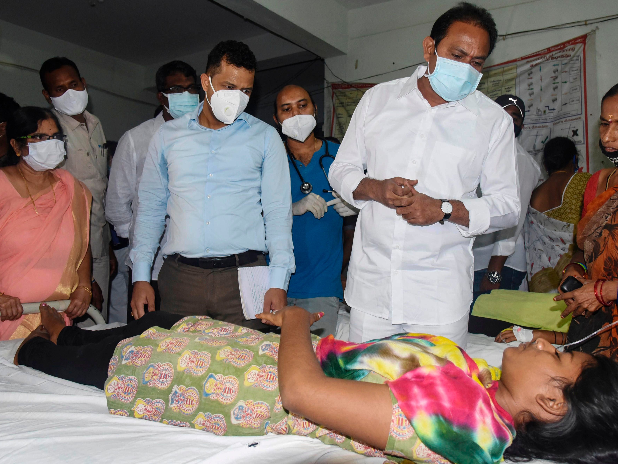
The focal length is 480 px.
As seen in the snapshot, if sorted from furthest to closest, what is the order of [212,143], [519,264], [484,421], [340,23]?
[340,23], [519,264], [212,143], [484,421]

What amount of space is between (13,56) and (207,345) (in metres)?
7.35

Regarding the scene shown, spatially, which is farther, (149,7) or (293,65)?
(293,65)

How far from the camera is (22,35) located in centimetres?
717

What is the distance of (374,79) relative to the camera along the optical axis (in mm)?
6005

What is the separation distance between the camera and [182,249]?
2145 millimetres

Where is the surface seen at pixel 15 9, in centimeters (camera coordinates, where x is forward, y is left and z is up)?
(656, 400, 304)

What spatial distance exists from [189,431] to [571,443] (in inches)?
44.0

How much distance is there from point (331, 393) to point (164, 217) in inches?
59.5

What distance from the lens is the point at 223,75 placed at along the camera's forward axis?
2221 millimetres

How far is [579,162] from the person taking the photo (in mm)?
4574

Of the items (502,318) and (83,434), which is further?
(502,318)

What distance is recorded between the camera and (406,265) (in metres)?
1.84

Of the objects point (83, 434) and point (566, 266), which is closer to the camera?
point (83, 434)

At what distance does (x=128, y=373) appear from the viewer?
165 cm

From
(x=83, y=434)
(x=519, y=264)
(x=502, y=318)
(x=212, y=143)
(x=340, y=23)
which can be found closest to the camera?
(x=83, y=434)

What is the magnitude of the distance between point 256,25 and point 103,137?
2996 millimetres

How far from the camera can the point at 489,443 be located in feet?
3.90

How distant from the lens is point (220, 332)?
69.5 inches

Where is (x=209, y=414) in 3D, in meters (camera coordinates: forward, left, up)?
(1.52, 0.31, -0.58)

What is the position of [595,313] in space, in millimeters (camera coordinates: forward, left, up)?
(1982, -1201, -340)

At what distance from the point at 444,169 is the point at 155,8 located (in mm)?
6010

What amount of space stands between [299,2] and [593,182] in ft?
13.3
